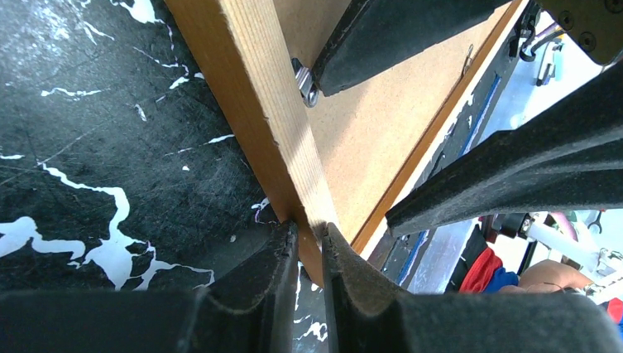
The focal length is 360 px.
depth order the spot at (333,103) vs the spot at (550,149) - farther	the spot at (333,103)
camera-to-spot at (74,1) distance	69 mm
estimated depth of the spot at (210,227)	122 mm
